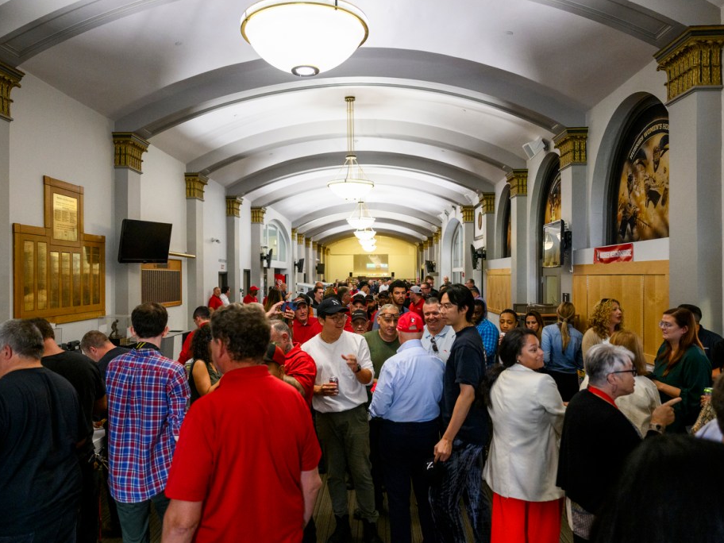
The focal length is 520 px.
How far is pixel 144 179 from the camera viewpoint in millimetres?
8799

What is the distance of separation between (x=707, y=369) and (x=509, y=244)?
33.8ft

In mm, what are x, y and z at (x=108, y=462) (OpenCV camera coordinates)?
(-1401, 1055, 2847)

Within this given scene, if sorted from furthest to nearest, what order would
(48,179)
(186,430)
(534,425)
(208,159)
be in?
(208,159)
(48,179)
(534,425)
(186,430)

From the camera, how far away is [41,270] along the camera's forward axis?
6.04 m

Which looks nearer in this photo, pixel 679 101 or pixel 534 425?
pixel 534 425

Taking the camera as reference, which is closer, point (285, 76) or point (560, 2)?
point (560, 2)

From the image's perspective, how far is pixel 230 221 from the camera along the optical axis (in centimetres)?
1371

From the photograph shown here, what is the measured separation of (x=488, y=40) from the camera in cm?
645

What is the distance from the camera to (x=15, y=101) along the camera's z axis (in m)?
5.61

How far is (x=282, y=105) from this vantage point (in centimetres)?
975

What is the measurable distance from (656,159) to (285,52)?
4875 mm

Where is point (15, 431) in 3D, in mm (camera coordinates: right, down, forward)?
(-1417, 654, 2095)

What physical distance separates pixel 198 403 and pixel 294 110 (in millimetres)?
9224

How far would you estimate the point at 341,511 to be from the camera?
3616 millimetres

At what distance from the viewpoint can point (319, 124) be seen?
11.2 metres

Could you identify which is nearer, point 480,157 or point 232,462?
point 232,462

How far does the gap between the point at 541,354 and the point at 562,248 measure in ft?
18.8

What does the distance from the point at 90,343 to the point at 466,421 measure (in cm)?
305

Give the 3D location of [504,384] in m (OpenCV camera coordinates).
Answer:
(0.76, 0.61, 2.83)

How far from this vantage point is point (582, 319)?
7698 millimetres

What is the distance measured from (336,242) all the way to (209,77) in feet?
107

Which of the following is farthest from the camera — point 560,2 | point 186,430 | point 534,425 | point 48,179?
point 48,179
